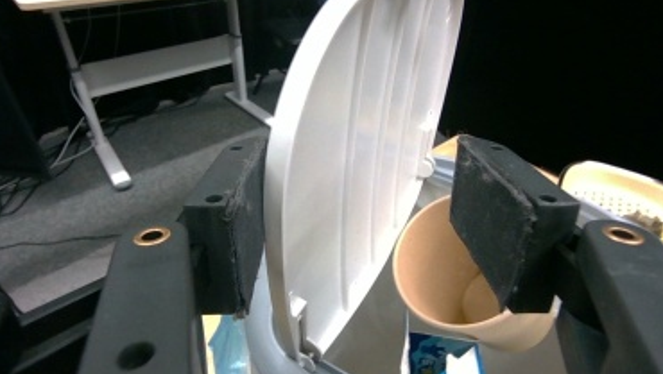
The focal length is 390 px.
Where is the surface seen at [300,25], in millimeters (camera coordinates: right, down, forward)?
(-167, -863, 2047)

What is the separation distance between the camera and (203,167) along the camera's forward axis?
170.0 cm

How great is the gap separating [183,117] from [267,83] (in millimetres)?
594

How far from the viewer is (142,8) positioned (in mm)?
1749

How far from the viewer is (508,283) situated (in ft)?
0.271

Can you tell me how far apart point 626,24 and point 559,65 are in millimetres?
156

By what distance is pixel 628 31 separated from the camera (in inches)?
31.34

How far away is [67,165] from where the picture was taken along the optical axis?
5.399 ft

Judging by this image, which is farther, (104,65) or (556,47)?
(104,65)

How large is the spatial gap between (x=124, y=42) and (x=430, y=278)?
1.985 metres

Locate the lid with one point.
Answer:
(359, 124)

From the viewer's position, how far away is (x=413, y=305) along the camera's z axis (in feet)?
0.661

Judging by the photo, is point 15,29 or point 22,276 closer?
point 22,276

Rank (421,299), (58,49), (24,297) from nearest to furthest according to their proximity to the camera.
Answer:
1. (421,299)
2. (24,297)
3. (58,49)

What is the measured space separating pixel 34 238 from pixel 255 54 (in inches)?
56.65

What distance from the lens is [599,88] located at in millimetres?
870

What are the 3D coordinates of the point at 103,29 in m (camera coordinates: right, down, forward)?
(-1.012, -0.699, 1.691)

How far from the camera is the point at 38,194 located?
1496 millimetres

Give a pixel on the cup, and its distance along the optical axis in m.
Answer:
(439, 285), 0.241 m
